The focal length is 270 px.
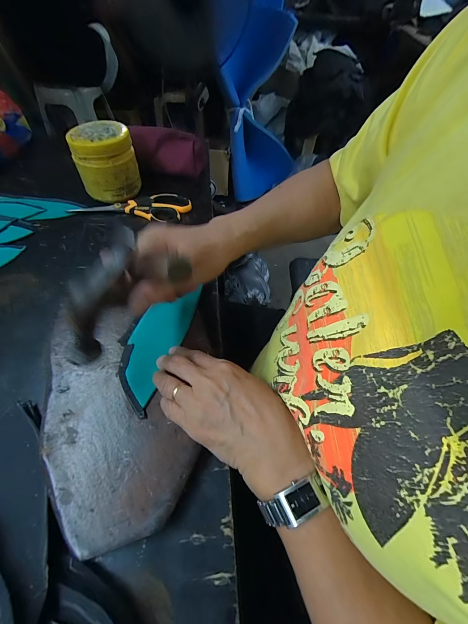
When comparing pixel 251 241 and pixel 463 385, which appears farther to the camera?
pixel 251 241

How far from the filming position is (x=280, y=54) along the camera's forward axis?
50.01 inches

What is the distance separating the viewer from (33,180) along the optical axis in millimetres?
539

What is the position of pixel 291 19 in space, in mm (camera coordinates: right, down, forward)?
(239, -1208, 1153)

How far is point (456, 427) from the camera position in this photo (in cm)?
12.2

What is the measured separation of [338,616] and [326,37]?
6.674ft

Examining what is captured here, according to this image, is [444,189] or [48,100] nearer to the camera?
[444,189]

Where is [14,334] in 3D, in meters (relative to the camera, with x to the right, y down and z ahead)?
(-0.273, 0.028, 0.344)

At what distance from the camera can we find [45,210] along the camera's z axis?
47.5cm

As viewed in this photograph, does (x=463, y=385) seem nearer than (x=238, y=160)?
Yes

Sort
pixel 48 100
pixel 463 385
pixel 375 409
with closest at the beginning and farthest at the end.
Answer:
pixel 463 385 < pixel 375 409 < pixel 48 100

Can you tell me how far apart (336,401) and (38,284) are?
414mm

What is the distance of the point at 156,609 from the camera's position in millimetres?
205

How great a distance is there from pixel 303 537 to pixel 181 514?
11.4 cm

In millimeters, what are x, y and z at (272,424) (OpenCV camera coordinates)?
(30, 87, 209)

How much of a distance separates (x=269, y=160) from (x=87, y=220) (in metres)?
1.480

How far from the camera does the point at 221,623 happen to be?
7.93 inches

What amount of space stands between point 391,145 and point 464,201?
10.5 centimetres

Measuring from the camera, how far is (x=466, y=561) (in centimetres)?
11.1

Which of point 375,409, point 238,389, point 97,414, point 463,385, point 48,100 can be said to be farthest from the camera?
point 48,100

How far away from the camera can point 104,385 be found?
287mm

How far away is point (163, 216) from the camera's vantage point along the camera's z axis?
0.475 metres

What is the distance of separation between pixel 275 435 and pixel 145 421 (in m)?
0.134
